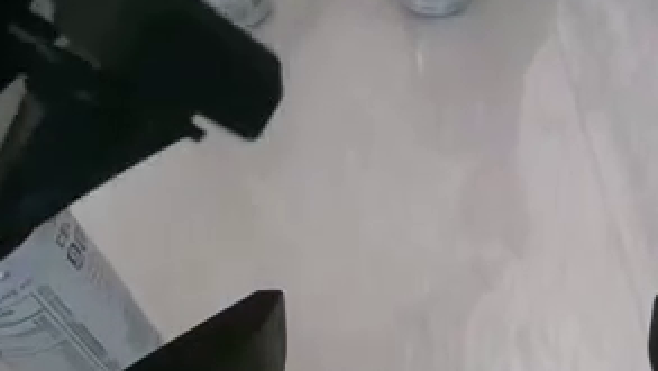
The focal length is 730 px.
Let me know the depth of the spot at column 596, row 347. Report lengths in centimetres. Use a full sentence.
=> Along the camera's viewing axis, the spot at column 596, row 347 is 36.2 cm out.
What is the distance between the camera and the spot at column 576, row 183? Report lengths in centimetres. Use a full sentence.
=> Seen from the camera, the spot at column 576, row 183 lies at a depth of 43.3 cm.
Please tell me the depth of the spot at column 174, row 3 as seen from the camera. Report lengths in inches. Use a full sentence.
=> From the lens, the spot at column 174, row 3 is about 7.0 in away.
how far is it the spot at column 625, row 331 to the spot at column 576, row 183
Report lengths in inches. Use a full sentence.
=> The distance from the spot at column 625, row 331 to the spot at column 576, row 183 is 4.1 in.
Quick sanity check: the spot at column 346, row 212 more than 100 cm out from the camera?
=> no
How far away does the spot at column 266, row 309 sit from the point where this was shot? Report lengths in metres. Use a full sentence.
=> The range from the camera to the spot at column 266, row 309 is 0.099 m.
